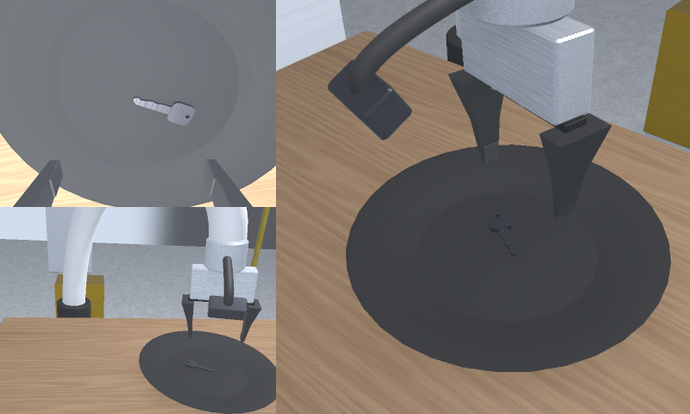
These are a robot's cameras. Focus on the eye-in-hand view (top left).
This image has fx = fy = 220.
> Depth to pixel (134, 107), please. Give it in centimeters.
It's 20.1 cm away.
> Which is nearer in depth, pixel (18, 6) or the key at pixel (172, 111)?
The nearer one is pixel (18, 6).
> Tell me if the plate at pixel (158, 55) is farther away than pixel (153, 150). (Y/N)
N.
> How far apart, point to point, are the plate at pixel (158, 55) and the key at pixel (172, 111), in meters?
Close to 0.052 m.
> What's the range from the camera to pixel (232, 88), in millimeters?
187 mm, roughly.
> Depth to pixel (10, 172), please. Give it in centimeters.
Its depth is about 25.9 cm.
